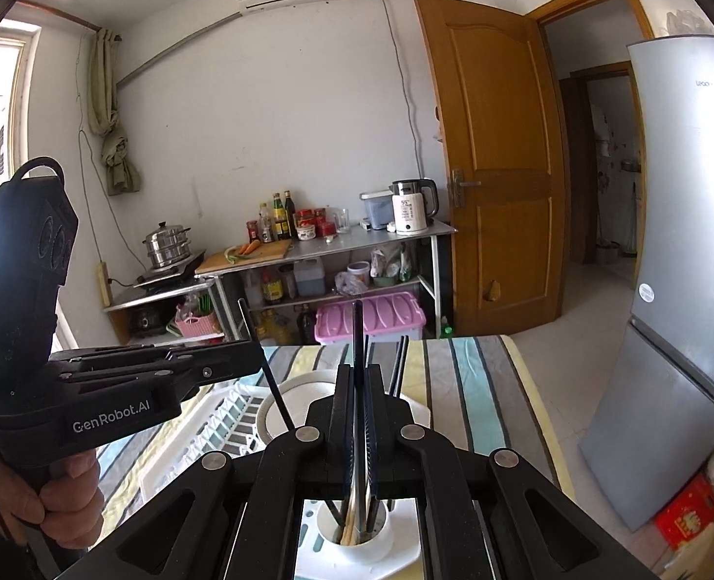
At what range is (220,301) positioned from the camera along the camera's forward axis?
130.6cm

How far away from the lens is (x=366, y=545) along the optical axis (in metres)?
0.187

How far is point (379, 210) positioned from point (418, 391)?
1.171 metres

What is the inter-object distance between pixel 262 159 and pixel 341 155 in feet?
1.454

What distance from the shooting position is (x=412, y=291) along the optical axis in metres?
1.712

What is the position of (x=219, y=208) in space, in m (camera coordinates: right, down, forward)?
(-0.798, -0.477, 1.585)

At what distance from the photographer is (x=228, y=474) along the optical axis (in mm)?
61

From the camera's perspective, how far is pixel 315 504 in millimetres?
286

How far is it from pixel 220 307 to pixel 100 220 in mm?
939

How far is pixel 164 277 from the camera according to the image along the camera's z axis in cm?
123.9

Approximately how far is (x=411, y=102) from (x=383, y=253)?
90.7cm

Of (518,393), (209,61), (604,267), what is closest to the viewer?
(518,393)

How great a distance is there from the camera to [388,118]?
1.500 m

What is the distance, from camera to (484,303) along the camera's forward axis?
1579mm

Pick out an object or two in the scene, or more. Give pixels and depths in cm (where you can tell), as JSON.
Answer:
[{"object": "black chopstick", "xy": [277, 395]}, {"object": "white utensil cup", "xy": [357, 547], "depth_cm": 18.5}, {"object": "striped cloth", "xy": [480, 386], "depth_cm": 43.8}, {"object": "grey fridge", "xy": [690, 263]}, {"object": "white dish rack", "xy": [196, 444], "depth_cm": 37.8}]

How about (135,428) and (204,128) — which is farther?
(204,128)

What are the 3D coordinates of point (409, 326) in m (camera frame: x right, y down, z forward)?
(0.246, 0.172, 1.400)

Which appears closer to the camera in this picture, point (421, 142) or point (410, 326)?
point (410, 326)
